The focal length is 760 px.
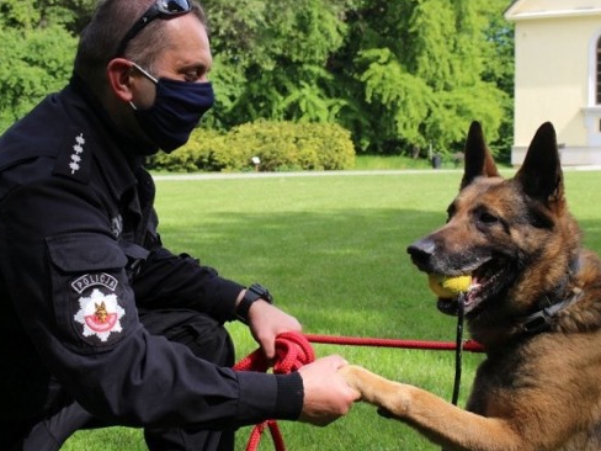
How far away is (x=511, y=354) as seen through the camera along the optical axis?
313cm

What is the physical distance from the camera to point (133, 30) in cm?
251

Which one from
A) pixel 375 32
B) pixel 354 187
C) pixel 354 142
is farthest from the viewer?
pixel 354 142

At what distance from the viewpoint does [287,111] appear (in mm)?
34356

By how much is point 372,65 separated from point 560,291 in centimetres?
1952

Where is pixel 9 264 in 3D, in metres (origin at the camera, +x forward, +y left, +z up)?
(2.29, 0.88, -0.12)

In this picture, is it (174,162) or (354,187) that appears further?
(174,162)

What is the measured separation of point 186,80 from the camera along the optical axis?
266 centimetres

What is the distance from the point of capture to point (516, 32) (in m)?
4.59

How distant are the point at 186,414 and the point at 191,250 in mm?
8246

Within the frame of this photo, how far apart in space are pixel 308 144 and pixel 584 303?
93.4 ft

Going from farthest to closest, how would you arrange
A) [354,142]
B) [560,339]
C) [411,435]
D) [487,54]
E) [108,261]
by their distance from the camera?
[354,142] → [487,54] → [411,435] → [560,339] → [108,261]

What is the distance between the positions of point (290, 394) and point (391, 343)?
79cm

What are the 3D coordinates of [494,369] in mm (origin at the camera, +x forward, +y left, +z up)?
(3158, -808, -597)

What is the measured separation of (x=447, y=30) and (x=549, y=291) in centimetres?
1076

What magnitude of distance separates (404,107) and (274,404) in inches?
610

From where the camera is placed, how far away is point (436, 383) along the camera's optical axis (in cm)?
465

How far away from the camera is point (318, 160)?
101 feet

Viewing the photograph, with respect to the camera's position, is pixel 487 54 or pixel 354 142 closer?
pixel 487 54

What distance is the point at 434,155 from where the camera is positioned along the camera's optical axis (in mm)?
17328

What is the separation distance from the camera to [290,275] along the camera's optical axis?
8729mm

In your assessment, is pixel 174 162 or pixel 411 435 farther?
pixel 174 162

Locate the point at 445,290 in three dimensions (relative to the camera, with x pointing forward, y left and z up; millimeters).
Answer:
(3241, -619, -276)
